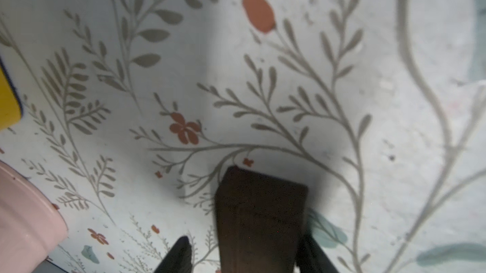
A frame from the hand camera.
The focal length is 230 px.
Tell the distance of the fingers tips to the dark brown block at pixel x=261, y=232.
2.5 cm.
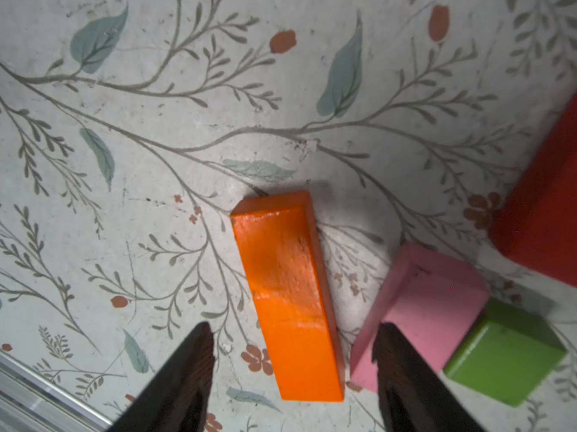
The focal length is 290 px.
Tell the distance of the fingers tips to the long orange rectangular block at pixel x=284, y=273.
2.2 cm.
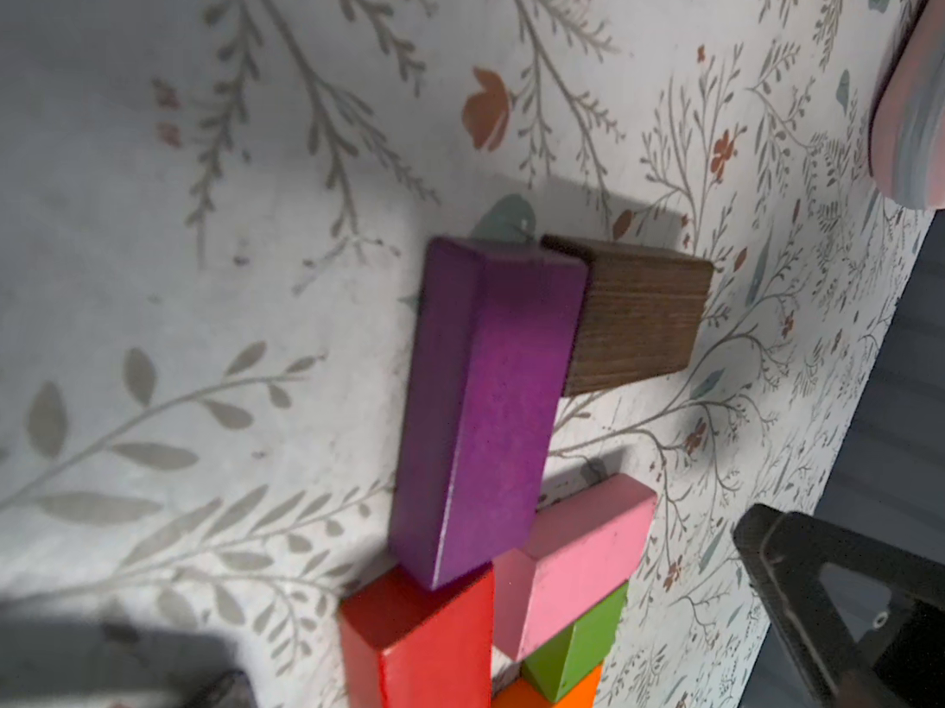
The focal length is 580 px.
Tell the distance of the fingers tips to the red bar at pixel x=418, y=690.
3.2 cm.
